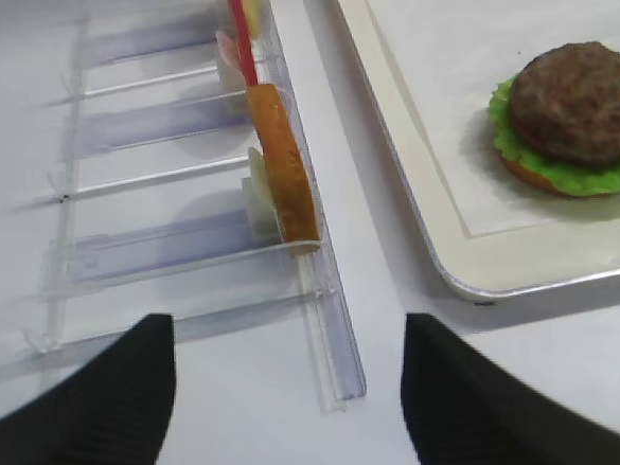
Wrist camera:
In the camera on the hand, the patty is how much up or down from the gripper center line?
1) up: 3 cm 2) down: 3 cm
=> 1)
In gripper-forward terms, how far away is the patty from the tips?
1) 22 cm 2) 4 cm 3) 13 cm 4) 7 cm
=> 1)
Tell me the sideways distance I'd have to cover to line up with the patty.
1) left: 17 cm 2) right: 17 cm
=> 2)
